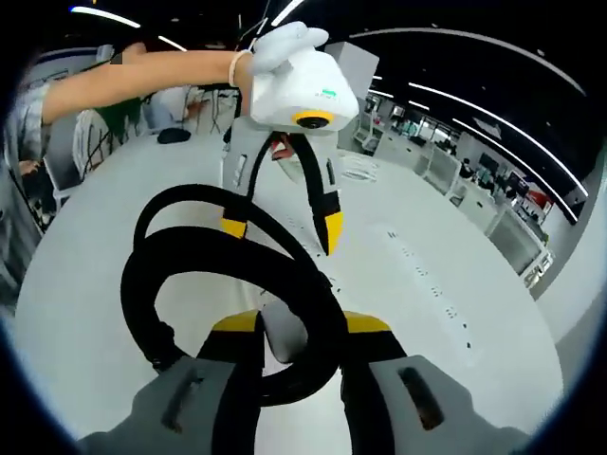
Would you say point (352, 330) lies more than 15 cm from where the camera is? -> no
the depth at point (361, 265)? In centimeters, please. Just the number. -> 25
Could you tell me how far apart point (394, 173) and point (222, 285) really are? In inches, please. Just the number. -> 27
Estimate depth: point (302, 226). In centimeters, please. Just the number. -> 29
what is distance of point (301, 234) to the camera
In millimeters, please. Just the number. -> 268
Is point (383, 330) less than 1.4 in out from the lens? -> no
